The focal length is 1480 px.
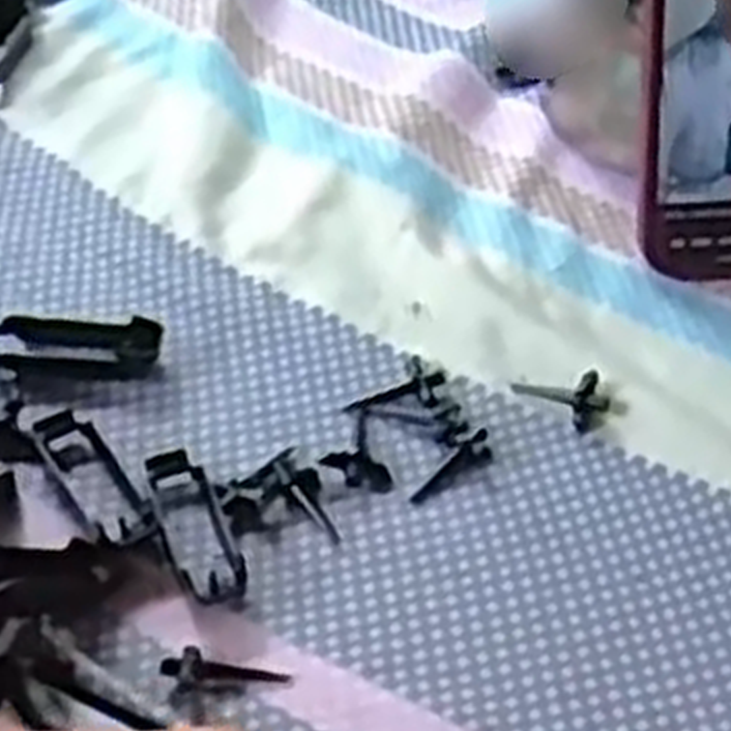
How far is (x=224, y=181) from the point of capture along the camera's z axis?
51.9 cm

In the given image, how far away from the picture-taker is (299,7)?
60.5 centimetres

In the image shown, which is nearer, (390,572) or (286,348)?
(390,572)

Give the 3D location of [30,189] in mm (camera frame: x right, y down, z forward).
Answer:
(-113, -60, 520)

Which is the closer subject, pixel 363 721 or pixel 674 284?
pixel 363 721

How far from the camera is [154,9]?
0.608 metres

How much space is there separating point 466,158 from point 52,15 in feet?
0.595

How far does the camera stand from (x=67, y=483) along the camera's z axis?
0.423m

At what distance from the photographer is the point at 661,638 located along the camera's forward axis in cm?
38.7

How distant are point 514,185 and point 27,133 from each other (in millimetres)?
174

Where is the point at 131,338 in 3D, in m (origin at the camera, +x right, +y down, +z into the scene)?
(-0.070, -0.008, 0.456)

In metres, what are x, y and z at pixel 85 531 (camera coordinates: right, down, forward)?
(-0.075, 0.045, 0.408)

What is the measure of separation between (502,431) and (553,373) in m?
0.028

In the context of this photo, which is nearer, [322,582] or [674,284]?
[322,582]

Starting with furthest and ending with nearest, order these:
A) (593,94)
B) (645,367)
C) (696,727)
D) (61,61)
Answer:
(61,61) > (593,94) > (645,367) > (696,727)

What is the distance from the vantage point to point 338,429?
439mm

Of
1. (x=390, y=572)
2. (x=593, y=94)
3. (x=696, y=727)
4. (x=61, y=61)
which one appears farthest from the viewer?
(x=61, y=61)

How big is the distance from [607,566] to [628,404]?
5.6cm

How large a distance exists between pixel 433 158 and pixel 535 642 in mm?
208

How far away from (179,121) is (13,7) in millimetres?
92

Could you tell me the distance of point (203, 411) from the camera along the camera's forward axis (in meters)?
0.444

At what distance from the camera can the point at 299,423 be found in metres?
0.440

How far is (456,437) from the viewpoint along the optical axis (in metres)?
0.432
